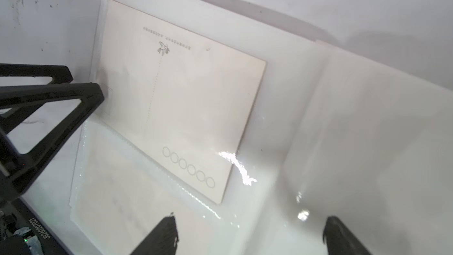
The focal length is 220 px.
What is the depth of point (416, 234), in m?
0.106
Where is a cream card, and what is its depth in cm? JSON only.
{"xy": [187, 96], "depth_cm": 15.0}
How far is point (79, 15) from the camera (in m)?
0.202
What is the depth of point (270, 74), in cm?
12.5
